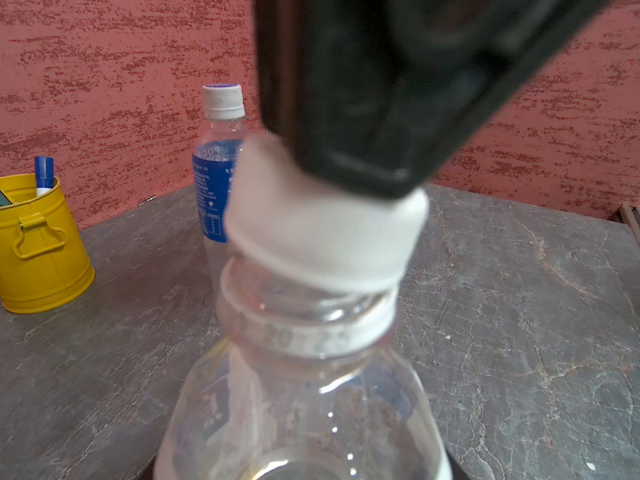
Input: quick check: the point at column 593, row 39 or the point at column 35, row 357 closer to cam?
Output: point at column 35, row 357
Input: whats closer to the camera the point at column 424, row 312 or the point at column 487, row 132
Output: point at column 424, row 312
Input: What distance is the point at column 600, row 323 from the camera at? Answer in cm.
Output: 35
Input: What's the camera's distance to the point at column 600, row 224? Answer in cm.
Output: 54
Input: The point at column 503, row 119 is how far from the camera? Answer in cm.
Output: 63
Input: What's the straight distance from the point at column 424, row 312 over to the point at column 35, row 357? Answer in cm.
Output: 39
